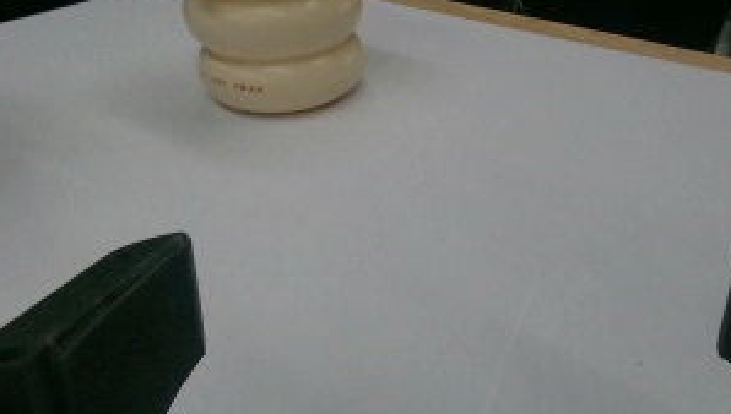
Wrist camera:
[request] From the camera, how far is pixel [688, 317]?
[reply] 18.1 cm
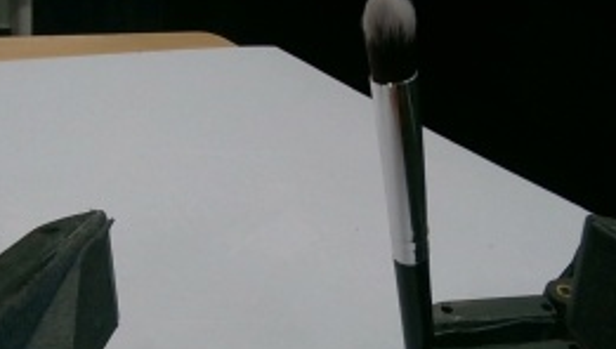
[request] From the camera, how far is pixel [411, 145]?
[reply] 8.6 cm
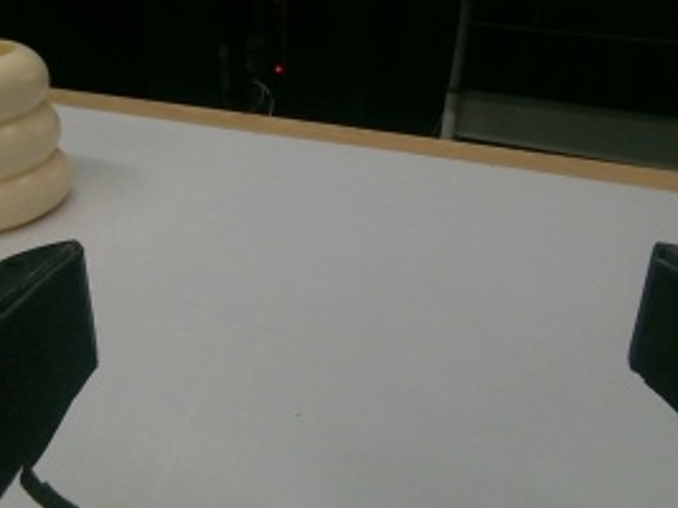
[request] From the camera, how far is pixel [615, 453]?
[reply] 20.8 cm
